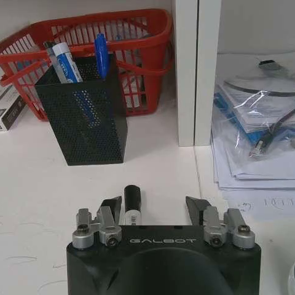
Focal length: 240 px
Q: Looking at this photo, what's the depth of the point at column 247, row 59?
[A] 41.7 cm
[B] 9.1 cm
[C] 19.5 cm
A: A
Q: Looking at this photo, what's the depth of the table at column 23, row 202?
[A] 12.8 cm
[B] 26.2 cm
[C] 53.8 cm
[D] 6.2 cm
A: B
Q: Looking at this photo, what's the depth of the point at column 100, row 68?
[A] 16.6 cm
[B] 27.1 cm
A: B
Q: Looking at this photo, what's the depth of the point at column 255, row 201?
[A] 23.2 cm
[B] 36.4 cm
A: A
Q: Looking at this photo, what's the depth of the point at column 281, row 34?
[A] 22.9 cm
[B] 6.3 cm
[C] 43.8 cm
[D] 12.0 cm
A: C
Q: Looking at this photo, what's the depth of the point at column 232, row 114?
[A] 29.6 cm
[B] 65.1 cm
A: A
